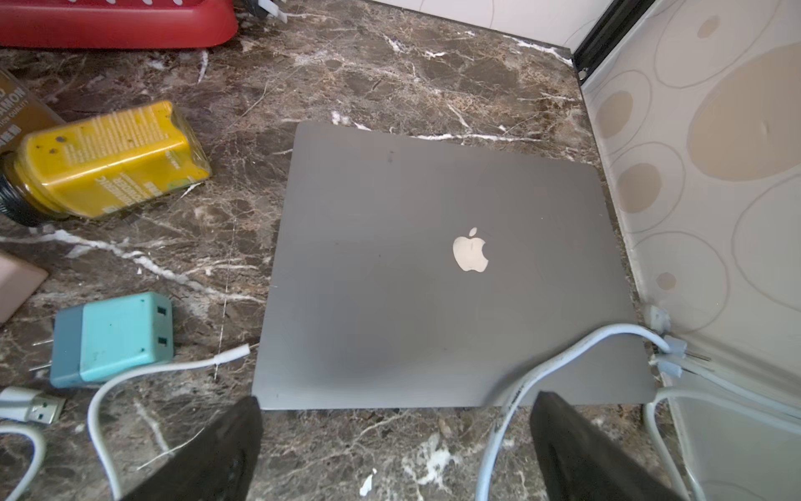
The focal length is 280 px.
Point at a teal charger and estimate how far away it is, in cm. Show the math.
Position in the image: (112, 336)
Edges: (102, 300), (117, 374)
Span in the image = sqrt((117 - 102)^2 + (374 - 300)^2) = 76 px
Actual span ≈ 4.2 cm
Depth = focal length * actual span / span in the image = 280 * 4.2 / 76 = 15.5 cm
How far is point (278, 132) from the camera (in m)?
0.256
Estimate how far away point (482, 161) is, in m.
0.274
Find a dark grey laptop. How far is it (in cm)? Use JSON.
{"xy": [390, 329], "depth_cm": 20.4}
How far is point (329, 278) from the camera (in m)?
0.208
